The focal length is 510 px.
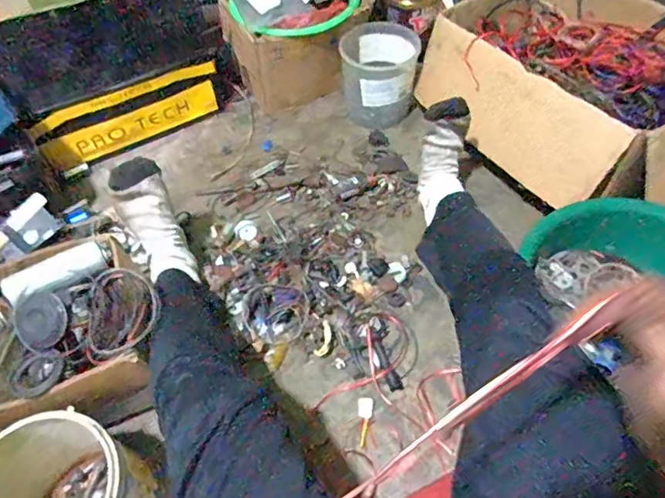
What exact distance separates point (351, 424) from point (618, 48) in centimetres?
77.3

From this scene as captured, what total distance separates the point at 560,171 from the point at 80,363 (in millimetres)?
836

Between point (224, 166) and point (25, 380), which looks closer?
point (25, 380)

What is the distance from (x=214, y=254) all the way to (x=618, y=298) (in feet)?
2.448

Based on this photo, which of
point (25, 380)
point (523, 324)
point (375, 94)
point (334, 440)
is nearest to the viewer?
point (25, 380)

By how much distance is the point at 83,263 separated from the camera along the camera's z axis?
27.29 inches

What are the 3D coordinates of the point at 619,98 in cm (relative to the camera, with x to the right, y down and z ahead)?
(49.6, -26.0, 88.3)

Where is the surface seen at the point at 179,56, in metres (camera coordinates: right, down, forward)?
(-0.330, -0.414, 1.100)

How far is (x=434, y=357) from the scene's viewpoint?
829 millimetres

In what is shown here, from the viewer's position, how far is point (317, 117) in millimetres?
1154

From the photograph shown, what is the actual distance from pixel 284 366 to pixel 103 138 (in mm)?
633

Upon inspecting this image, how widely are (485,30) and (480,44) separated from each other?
8.3cm

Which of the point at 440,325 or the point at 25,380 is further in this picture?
the point at 440,325

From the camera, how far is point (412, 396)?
2.611ft

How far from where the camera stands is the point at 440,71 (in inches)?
42.00

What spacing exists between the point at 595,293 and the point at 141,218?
73.0 cm

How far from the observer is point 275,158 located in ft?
3.582

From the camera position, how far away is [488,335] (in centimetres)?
88.5

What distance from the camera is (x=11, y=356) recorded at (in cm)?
63.7

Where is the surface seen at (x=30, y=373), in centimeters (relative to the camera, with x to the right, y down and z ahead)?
(-37.3, 15.5, 63.2)

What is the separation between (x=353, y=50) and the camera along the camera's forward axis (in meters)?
1.115

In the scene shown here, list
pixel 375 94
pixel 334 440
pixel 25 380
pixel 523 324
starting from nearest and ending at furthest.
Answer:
pixel 25 380 → pixel 334 440 → pixel 523 324 → pixel 375 94

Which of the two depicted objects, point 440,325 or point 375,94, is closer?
point 440,325
